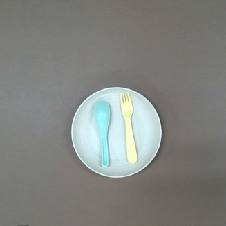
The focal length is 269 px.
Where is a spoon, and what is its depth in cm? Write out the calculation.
Pixel: (103, 126)
Edge pixels: (102, 100), (102, 165)
Apparent size = 165 - 100 = 65 px
True size ≈ 14.5 cm
Depth = focal length · true size / apparent size = 269 · 14.5 / 65 = 60.0 cm
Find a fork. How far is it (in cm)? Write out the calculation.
Pixel: (128, 130)
Edge pixels: (125, 92), (133, 163)
Apparent size = √((133 - 125)² + (163 - 92)²) = 71 px
True size ≈ 16.0 cm
Depth = focal length · true size / apparent size = 269 · 16.0 / 71 = 60.6 cm
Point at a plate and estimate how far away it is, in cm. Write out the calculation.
Pixel: (148, 133)
Edge pixels: (73, 118), (159, 146)
Apparent size = √((159 - 73)² + (146 - 118)²) = 90 px
True size ≈ 20.1 cm
Depth = focal length · true size / apparent size = 269 · 20.1 / 90 = 60.1 cm
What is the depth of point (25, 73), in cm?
59.5
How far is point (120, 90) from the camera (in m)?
0.60
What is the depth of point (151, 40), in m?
0.59
